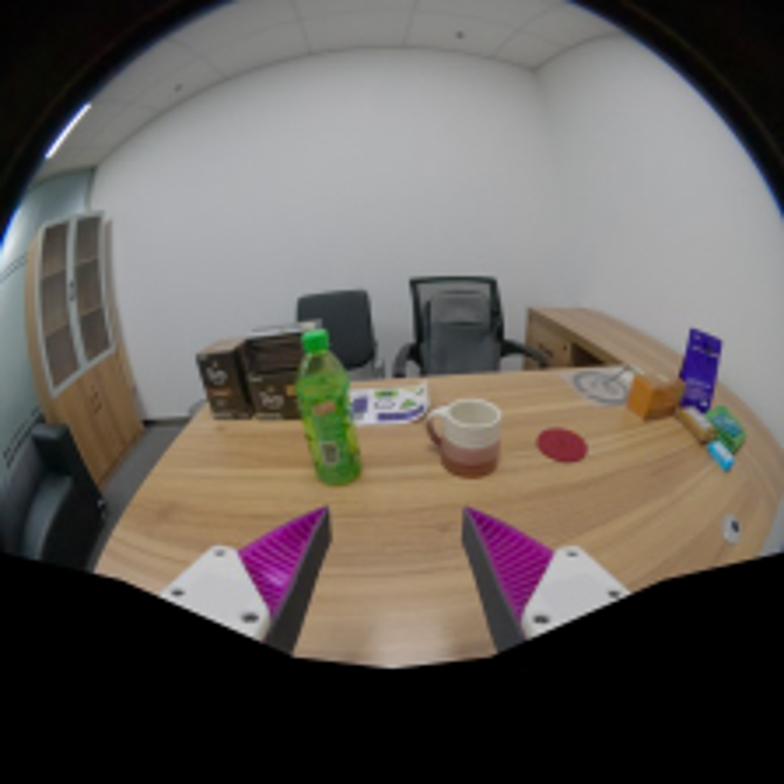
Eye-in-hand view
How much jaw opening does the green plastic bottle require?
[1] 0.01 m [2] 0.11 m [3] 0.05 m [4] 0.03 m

3

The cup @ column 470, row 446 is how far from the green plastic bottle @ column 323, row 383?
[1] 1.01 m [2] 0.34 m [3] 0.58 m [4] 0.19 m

4

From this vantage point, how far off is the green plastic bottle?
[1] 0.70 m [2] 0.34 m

2

